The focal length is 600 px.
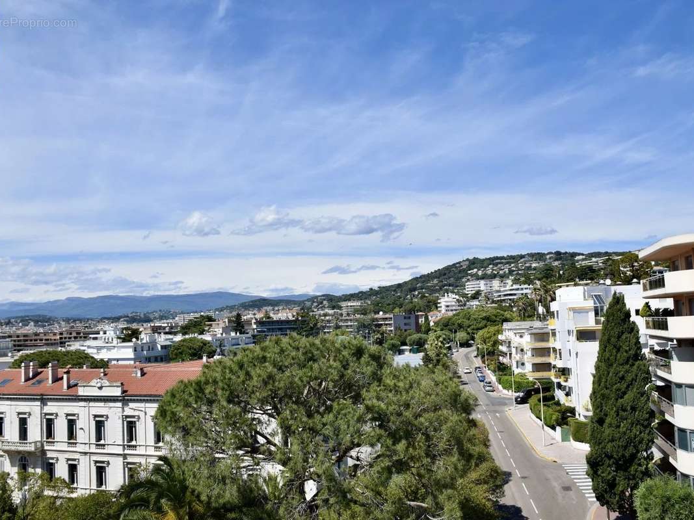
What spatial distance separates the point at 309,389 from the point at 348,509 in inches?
137

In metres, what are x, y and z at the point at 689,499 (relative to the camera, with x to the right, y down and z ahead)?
(11.81, 8.26, 20.46)

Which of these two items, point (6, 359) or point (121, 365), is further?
point (6, 359)

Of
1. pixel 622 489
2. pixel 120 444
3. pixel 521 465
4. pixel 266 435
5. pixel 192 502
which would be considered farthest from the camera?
pixel 521 465

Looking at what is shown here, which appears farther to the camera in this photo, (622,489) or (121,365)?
(121,365)

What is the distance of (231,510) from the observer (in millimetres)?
15427

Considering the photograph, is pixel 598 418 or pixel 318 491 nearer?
pixel 318 491

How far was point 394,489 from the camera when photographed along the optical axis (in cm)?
1515

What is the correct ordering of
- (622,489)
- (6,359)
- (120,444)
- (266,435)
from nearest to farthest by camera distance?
(266,435), (622,489), (120,444), (6,359)

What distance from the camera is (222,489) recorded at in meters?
15.4

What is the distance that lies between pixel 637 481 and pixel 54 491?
24367 mm

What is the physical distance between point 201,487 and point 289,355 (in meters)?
4.17

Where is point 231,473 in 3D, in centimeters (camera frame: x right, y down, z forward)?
(-301, 559, 1567)

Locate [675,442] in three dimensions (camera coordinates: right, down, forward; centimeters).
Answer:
(1275, 708, 2304)

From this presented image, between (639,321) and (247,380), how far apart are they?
39.3 meters

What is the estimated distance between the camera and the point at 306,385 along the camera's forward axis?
1711 centimetres

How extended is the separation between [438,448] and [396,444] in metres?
1.41

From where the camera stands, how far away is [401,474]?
16.0 metres

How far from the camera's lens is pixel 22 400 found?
34812 millimetres

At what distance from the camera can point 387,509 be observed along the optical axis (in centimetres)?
1534

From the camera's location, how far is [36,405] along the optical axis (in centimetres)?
3455

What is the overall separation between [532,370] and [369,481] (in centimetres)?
5284

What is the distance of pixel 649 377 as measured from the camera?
25961 mm
